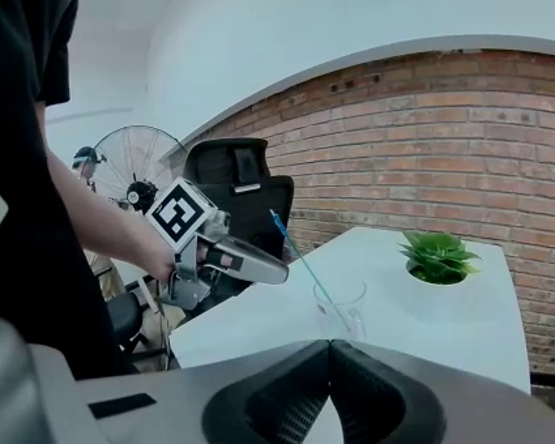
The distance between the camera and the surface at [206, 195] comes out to 653 millimeters.
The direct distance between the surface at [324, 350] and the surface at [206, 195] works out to 638 millimeters.
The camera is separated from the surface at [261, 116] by 1154 millimeters.
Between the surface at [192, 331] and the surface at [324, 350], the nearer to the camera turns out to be the surface at [324, 350].
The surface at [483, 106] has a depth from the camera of 389 millimeters.
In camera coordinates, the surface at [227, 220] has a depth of 315 millimeters.
